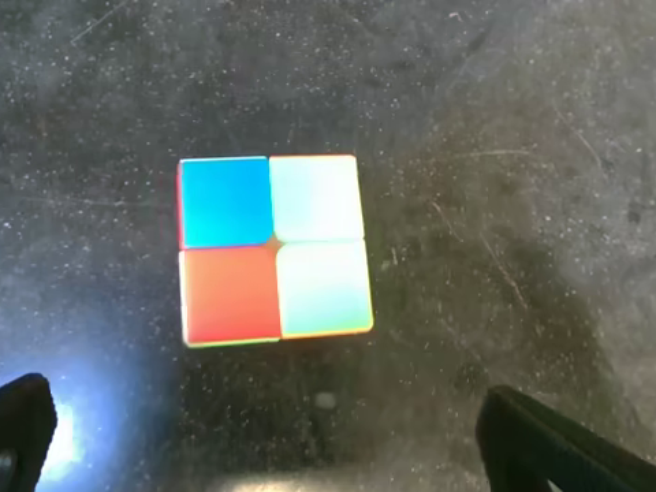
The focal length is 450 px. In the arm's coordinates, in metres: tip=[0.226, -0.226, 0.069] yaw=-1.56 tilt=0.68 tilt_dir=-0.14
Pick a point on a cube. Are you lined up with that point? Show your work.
Cube: at (267, 254)
Where the gripper would land if it went straight down: (247, 365)
Offset right in the image ≈ 0.000 m
Offset up in the image ≈ 0.032 m
Image right, in the arm's axes = (cos(yaw), sin(yaw)) = (cos(-1.56), sin(-1.56)) = (0.011, -1.000)
Image up, in the arm's axes = (-sin(yaw), cos(yaw)) = (1.000, 0.011)
Move = offset right × image right + offset up × image up = 0.000 × (0.011, -1.000) + 0.032 × (1.000, 0.011) = (0.032, 0.000) m
Target = tip + move = (0.226, -0.226) + (0.032, 0.000) = (0.258, -0.226) m
Length of the move = √(0.032² + 0.000²) = 0.032 m
Lined up (within 0.02 m)? 0.032 ≥ 0.02, so no
